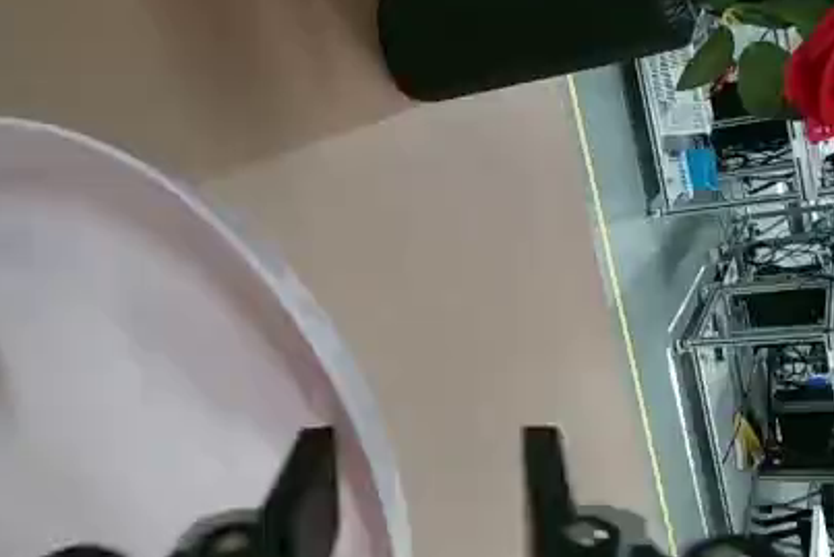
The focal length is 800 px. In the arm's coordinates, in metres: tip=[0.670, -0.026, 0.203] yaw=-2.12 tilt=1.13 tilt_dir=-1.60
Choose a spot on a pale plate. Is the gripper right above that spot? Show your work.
Pale plate: at (116, 386)
Going straight down, the gripper lands at: (224, 459)
Offset right in the image ≈ -0.011 m
Offset up in the image ≈ 0.017 m
Image right, in the arm's axes = (cos(yaw), sin(yaw)) = (cos(-2.12), sin(-2.12)) = (-0.522, -0.853)
Image up, in the arm's axes = (-sin(yaw), cos(yaw)) = (0.853, -0.522)
Move = offset right × image right + offset up × image up = -0.011 × (-0.522, -0.853) + 0.017 × (0.853, -0.522) = (0.020, 0.001) m
Target = tip + move = (0.670, -0.026) + (0.020, 0.001) = (0.690, -0.025) m
Length of the move = √(0.020² + 0.001²) = 0.02002 m
Lined up (within 0.02 m)? 0.02002 ≥ 0.02, so no
